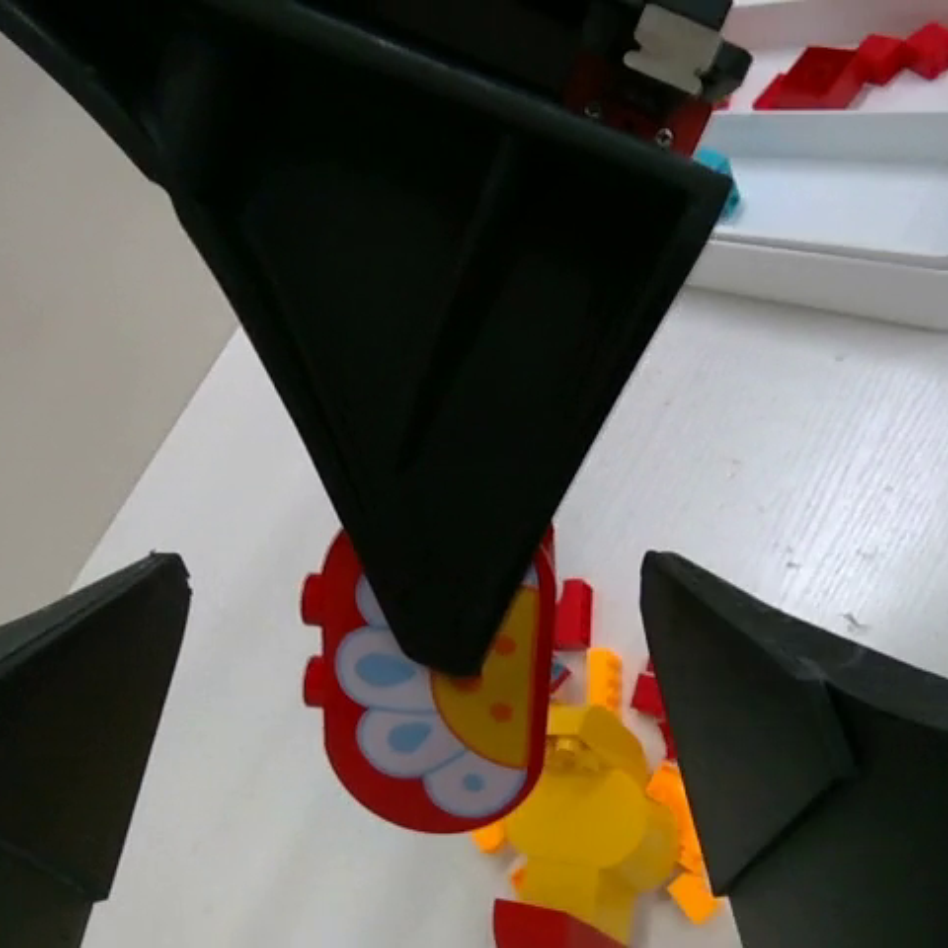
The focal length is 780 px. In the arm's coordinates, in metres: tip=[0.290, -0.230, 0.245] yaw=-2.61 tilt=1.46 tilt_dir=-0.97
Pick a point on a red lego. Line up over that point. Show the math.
Red lego: at (881, 54)
Going straight down, the gripper lands at: (727, 771)
Error right in the picture: about 0.153 m
Error up in the picture: about 0.328 m
Picture right, in the arm's axes = (cos(yaw), sin(yaw)) = (cos(-2.61), sin(-2.61)) = (-0.862, -0.507)
Picture up, in the arm's axes = (-sin(yaw), cos(yaw)) = (0.507, -0.862)
Move = error right * picture right + error up * picture up = 0.153 * (-0.862, -0.507) + 0.328 * (0.507, -0.862) = (0.034, -0.360) m
Target = tip + move = (0.290, -0.230) + (0.034, -0.360) = (0.324, -0.590) m
Distance to move = sqrt(0.034^2 + (-0.360)^2) = 0.362 m
Lined up already (within 0.02 m)? 0.362 >= 0.02, so no
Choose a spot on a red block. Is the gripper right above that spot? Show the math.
Red block: at (575, 611)
Going straight down, the gripper lands at: (727, 771)
Error right in the picture: about -0.053 m
Error up in the picture: about 0.076 m
Picture right, in the arm's axes = (cos(yaw), sin(yaw)) = (cos(-2.61), sin(-2.61)) = (-0.862, -0.507)
Picture up, in the arm's axes = (-sin(yaw), cos(yaw)) = (0.507, -0.862)
Move = error right * picture right + error up * picture up = -0.053 * (-0.862, -0.507) + 0.076 * (0.507, -0.862) = (0.084, -0.039) m
Target = tip + move = (0.290, -0.230) + (0.084, -0.039) = (0.374, -0.269) m
Distance to move = sqrt(0.084^2 + (-0.039)^2) = 0.093 m
Lined up (within 0.02 m)? 0.093 >= 0.02, so no
